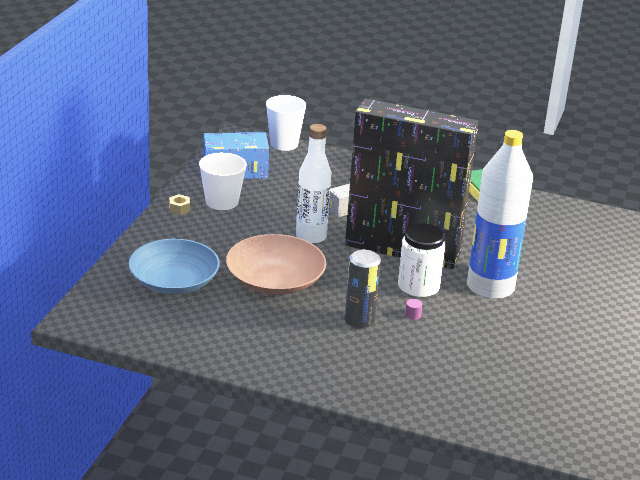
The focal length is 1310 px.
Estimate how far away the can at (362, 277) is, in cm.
233.4
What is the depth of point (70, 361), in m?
2.856
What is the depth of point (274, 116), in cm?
275.4
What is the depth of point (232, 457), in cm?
315.4
